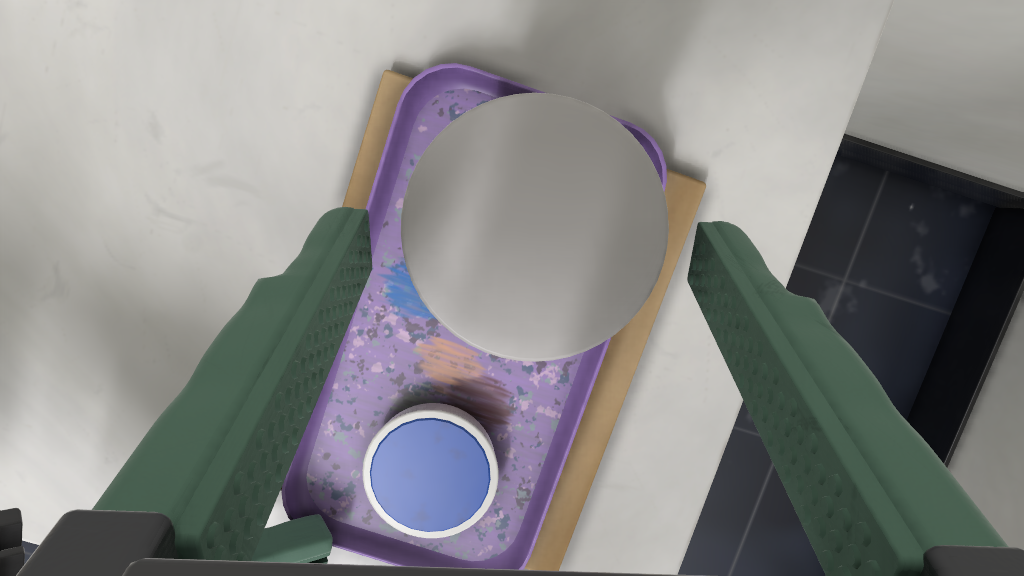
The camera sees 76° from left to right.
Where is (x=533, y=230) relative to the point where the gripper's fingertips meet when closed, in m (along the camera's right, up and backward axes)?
(0.000, 0.002, 0.020)

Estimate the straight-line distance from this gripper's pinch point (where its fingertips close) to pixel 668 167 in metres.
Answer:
0.156

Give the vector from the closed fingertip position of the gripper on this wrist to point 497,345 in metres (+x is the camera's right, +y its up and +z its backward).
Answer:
(-0.008, -0.024, 0.016)

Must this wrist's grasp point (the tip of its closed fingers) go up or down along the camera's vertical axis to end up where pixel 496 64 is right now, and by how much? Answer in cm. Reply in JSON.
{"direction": "up", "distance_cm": 8.9}

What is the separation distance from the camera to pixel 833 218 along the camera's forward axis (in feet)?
3.620

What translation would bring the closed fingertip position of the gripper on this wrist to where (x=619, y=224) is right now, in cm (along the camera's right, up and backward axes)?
(1.9, 0.3, 2.0)

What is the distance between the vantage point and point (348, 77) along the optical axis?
296 mm

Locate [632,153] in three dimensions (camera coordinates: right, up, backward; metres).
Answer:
(0.027, 0.030, -0.146)

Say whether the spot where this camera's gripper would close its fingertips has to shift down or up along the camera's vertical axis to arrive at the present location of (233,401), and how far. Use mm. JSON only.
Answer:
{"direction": "down", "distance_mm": 27}

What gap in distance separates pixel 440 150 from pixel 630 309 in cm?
5.6

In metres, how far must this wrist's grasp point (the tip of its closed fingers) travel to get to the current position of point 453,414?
0.139

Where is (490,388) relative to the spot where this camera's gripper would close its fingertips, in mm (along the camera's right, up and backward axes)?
(-15, -57, -135)

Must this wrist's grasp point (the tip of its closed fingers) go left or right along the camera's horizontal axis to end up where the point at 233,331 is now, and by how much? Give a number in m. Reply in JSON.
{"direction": "left", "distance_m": 0.052}

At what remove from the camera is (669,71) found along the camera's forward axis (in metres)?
0.296

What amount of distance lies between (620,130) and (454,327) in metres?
0.057

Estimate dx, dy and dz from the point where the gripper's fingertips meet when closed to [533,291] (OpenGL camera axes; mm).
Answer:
(0, -12, 18)

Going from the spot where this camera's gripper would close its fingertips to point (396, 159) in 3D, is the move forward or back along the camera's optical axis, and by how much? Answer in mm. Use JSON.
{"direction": "forward", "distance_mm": 118}

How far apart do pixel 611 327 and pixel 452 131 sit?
5.7cm

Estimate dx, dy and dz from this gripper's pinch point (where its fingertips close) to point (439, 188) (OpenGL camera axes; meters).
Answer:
(-0.021, 0.011, 0.021)

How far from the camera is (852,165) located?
1.091 m
